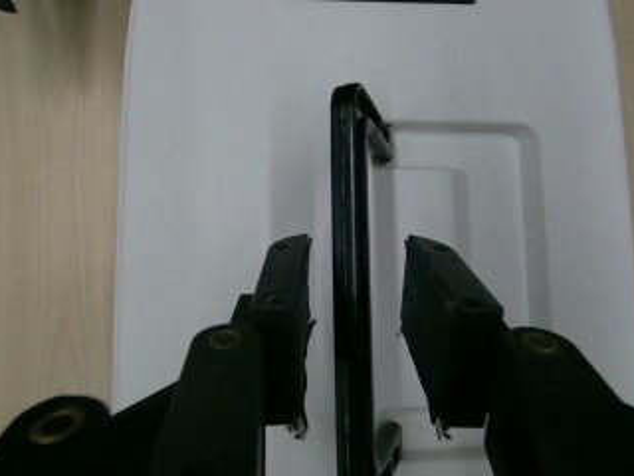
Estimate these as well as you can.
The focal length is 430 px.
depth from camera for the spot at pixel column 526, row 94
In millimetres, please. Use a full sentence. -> The range from the camera to the spot at pixel column 526, row 94 is 156 millimetres.
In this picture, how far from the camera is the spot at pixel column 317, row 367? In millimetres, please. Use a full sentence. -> Relative to the camera, the spot at pixel column 317, row 367 sits at a depth of 125 millimetres.
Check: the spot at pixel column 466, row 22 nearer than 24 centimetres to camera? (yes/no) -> Yes
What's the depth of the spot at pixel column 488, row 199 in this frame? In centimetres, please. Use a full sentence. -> From the lens, the spot at pixel column 488, row 199 is about 15.4 centimetres away.
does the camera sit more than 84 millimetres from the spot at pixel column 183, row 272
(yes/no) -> Yes
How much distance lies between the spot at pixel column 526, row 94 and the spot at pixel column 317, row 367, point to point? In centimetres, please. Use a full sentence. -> Between the spot at pixel column 526, row 94 and the spot at pixel column 317, row 367, the distance is 12.1 centimetres.
